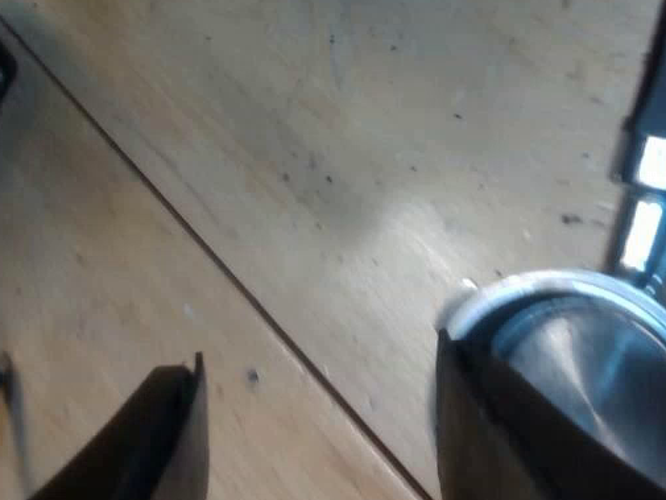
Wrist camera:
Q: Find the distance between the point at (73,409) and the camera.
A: 30 centimeters
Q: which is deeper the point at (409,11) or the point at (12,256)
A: The point at (12,256)
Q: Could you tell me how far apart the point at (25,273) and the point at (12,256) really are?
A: 1 centimeter
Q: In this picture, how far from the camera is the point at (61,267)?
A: 31 centimeters
